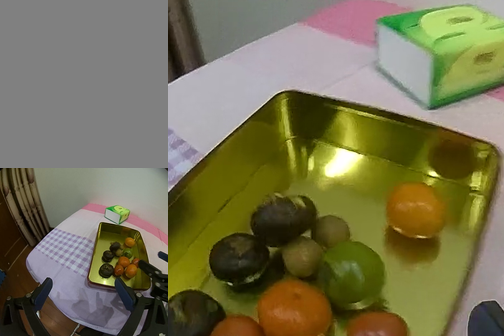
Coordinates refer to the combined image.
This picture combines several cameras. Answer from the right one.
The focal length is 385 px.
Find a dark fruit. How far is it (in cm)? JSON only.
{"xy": [284, 217], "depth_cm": 22.3}
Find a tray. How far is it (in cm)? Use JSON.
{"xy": [218, 159], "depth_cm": 25.8}
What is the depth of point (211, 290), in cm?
23.4
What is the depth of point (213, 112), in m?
0.372
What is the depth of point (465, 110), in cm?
34.3
